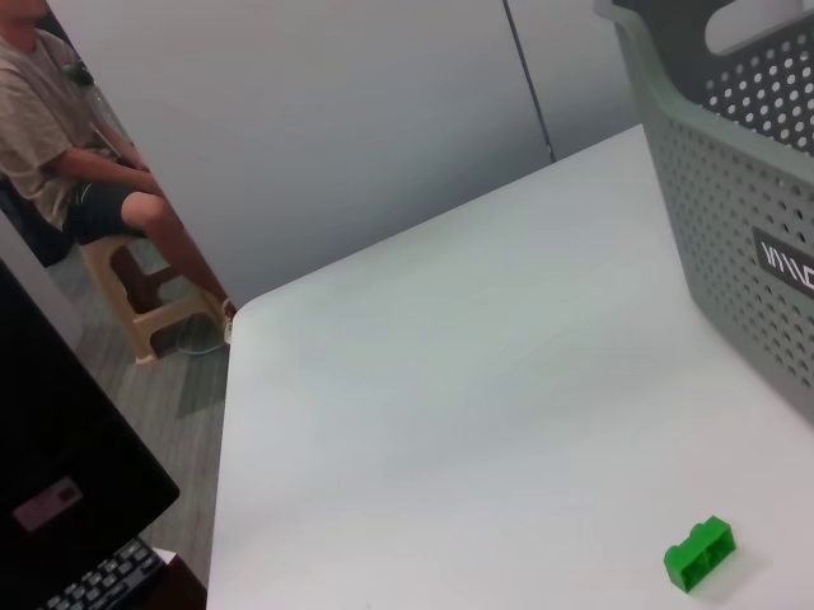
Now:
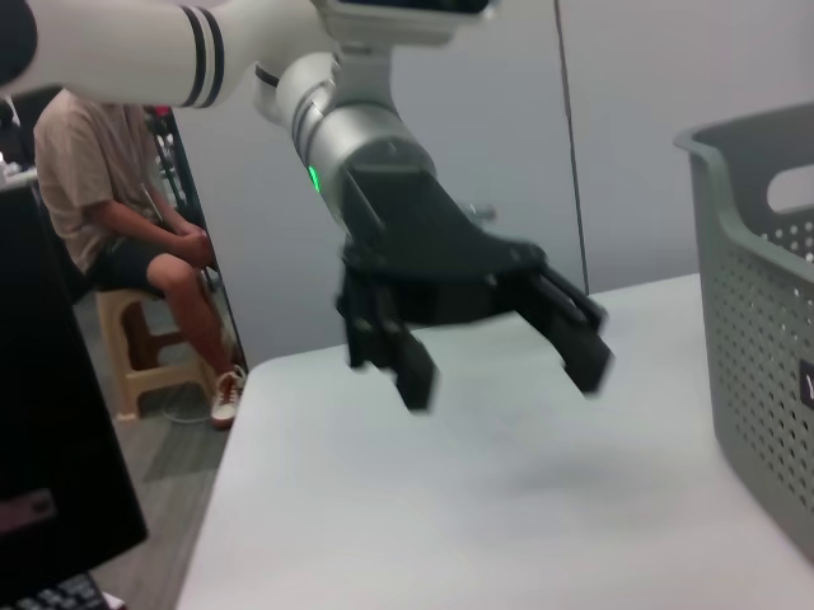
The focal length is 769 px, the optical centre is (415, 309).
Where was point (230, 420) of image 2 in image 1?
hidden
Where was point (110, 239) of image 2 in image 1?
[76, 190]
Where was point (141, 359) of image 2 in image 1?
[142, 301]
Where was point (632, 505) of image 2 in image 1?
[620, 386]
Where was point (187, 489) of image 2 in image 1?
[219, 416]
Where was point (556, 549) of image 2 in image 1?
[552, 447]
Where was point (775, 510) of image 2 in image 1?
[756, 367]
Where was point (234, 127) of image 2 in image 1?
[151, 69]
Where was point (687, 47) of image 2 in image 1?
out of view
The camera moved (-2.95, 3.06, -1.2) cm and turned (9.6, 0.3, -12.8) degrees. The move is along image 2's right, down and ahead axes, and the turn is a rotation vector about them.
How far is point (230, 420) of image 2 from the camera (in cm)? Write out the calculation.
Match in image 1: hidden, so can't triangulate
Depth ~ 214.4 cm
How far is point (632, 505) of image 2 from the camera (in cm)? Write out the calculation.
Match in image 1: (620, 386)
Lens distortion: small
Corrected for the turn = (620, 386) rotated by (-9.6, -0.3, 12.8) degrees = (586, 564)
Disparity in y = 564 - 505 = 59 px
Pixels from centre = 564 - 309 = 255 px
Depth = (focal length * move down - pixels from centre * move ahead) / disparity = (769 * 3.06 - 255 * (-1.2)) / 59 = (2353.14 - (-306)) / 59 = 2659.14 / 59 = 45.1 cm
